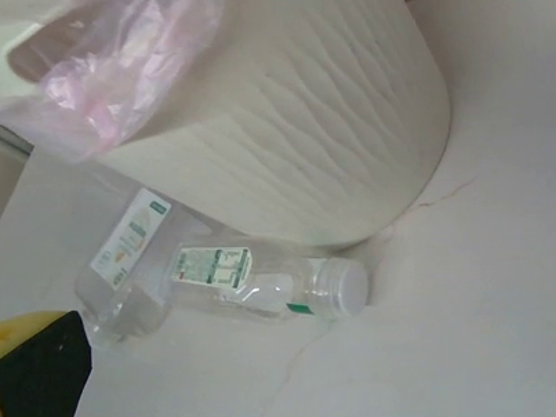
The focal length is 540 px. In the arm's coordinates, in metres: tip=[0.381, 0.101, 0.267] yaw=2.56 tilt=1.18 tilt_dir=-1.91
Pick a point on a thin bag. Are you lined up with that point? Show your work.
Thin bag: pixel (86, 22)
Going straight down, the gripper lands: below the image
Error right in the image ≈ -0.112 m
Error up in the image ≈ 0.136 m
Image right, in the arm's axes = (cos(yaw), sin(yaw)) = (cos(2.56), sin(2.56)) = (-0.836, 0.549)
Image up, in the arm's axes = (-sin(yaw), cos(yaw)) = (-0.549, -0.836)
Move = error right * image right + error up * image up = -0.112 * (-0.836, 0.549) + 0.136 * (-0.549, -0.836) = (0.019, -0.175) m
Target = tip + move = (0.381, 0.101) + (0.019, -0.175) = (0.400, -0.074) m
Distance to move = sqrt(0.019^2 + (-0.175)^2) = 0.176 m
Lined up (within 0.02 m)? 0.176 >= 0.02, so no
